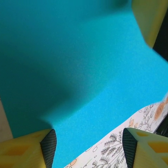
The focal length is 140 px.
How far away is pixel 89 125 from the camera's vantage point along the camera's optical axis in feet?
0.394

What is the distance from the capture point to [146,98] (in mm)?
191

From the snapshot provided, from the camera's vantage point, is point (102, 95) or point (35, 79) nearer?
point (35, 79)

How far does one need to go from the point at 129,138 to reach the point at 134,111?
0.106 meters

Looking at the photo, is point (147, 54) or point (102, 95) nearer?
point (102, 95)

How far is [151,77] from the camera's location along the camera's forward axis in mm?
179

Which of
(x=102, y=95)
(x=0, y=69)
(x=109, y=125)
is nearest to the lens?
(x=0, y=69)

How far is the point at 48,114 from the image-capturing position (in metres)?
0.087

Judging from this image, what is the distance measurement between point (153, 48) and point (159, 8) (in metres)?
0.019

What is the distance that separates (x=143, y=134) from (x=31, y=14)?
85 mm

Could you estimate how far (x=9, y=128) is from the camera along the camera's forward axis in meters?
0.073

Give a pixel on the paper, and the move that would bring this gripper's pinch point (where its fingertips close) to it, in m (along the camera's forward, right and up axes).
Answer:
(77,70), offset (-0.002, -0.007, 0.044)

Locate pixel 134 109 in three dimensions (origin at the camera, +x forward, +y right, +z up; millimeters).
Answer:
(175, 65, -33)

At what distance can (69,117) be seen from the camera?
0.101m

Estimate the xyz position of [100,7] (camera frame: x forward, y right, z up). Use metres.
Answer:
(0.087, 0.010, 0.049)

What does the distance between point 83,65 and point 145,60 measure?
92 millimetres

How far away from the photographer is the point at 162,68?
195 mm

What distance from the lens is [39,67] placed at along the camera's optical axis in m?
0.073
